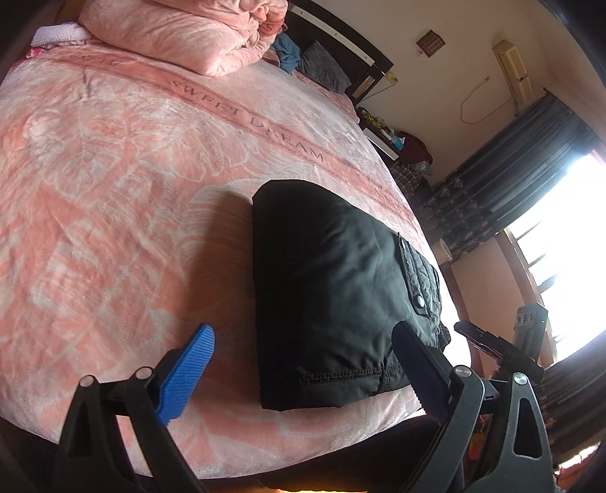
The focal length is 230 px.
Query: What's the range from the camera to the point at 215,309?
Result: Looks like 0.205 meters.
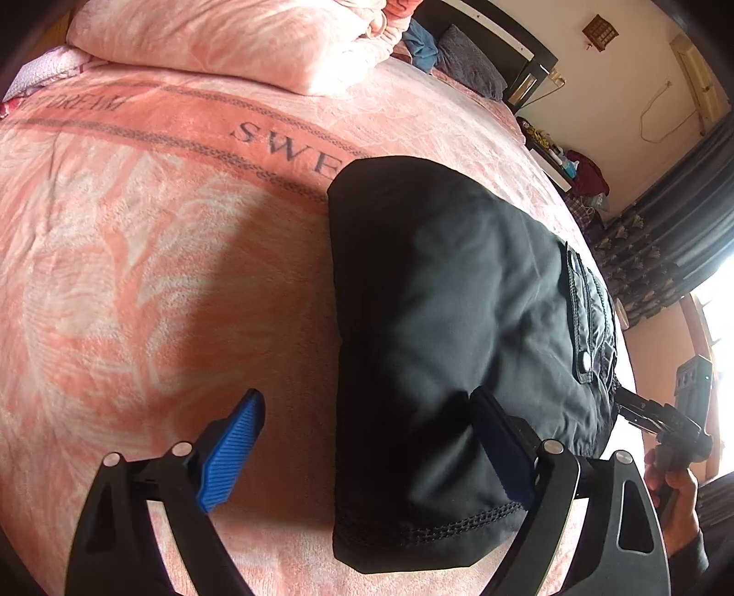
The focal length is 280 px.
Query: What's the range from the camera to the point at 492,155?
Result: Looks like 0.550 meters.
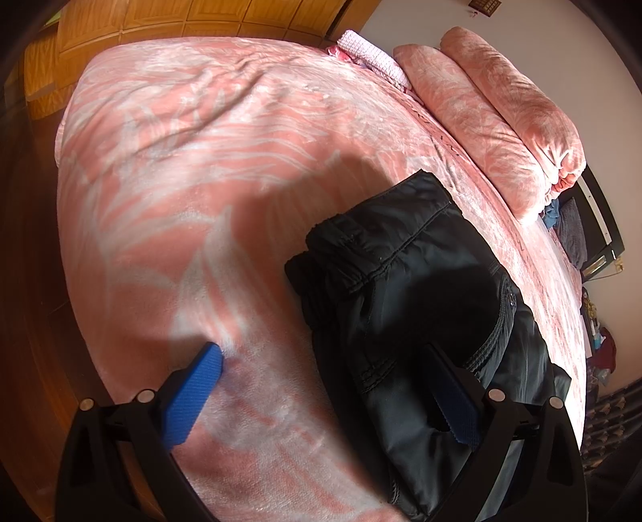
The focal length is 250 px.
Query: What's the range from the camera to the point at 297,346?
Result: Looks like 0.118 meters.
